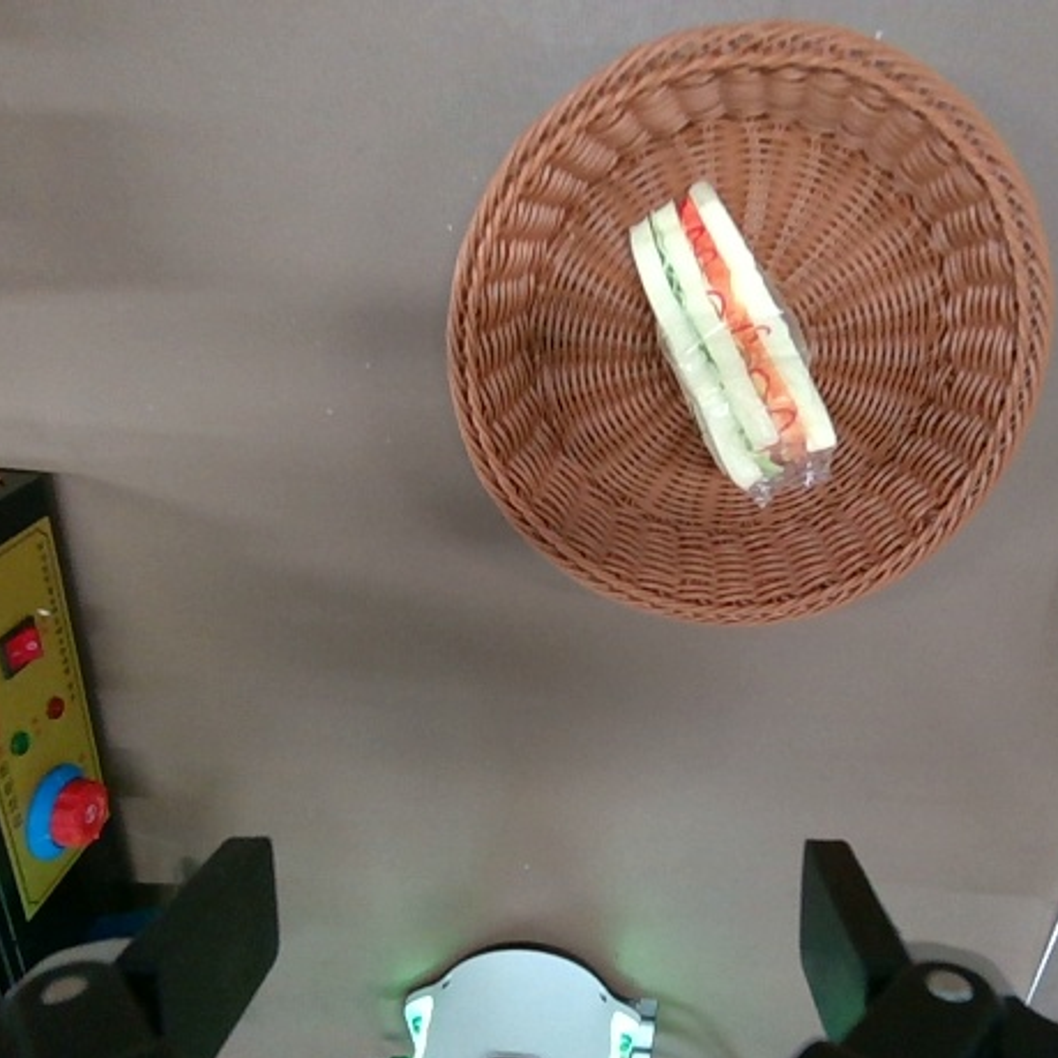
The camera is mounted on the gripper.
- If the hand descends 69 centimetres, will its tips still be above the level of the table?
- no
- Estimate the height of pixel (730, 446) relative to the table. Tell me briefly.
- It's 12.2 centimetres up.
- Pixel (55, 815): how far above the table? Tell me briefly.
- It's 8.3 centimetres up.
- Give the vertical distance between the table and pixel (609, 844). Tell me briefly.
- Its height is 0.0 centimetres.
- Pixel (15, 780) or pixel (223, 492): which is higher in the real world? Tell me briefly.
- It's pixel (15, 780).
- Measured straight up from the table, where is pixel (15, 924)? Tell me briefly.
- Its height is 12.0 centimetres.
